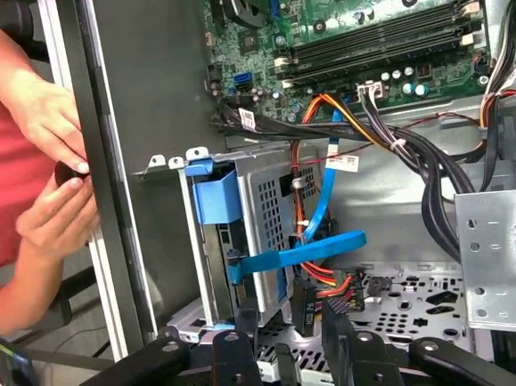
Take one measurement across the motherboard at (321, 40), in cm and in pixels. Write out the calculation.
Physical span ≈ 24.9 cm
Edge pixels: (206, 40), (487, 40)
Span in pixels = 487 - 206 = 281 px
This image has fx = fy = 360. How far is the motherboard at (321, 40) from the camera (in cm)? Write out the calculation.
Distance = focal length × physical span / span in pixels = 360 × 24.9 / 281 = 31.9 cm
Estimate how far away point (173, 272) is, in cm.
27.8
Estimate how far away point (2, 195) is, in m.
0.605
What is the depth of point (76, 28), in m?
0.225
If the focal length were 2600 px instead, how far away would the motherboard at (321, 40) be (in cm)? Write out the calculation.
Distance = focal length × physical span / span in pixels = 2600 × 24.9 / 281 = 230.4 cm
